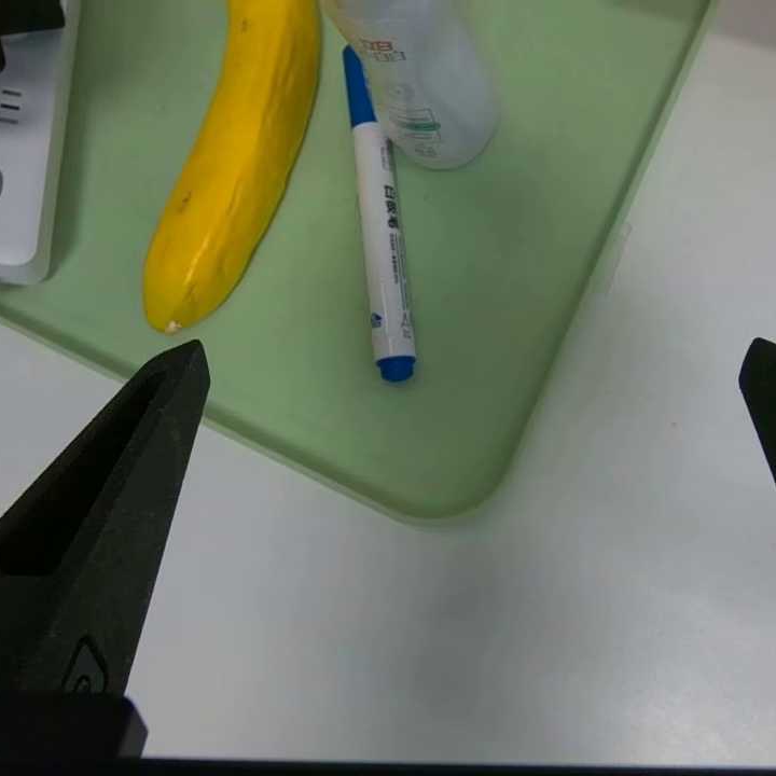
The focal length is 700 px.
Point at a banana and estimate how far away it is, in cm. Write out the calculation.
Location: (231, 184)
Edge pixels: (191, 151), (286, 181)
Size in pixels = sqrt((286 - 191)**2 + (181 - 151)**2) = 100 px
Actual size ~ 3.9 cm
Depth = focal length * actual size / size in pixels = 700 * 3.9 / 100 = 27.3 cm
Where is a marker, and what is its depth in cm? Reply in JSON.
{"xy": [379, 213], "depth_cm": 28.2}
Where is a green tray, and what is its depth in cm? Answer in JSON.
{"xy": [509, 219], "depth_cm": 28.5}
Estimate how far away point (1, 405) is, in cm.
33.1
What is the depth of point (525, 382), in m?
0.275
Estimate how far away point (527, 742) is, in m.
0.258
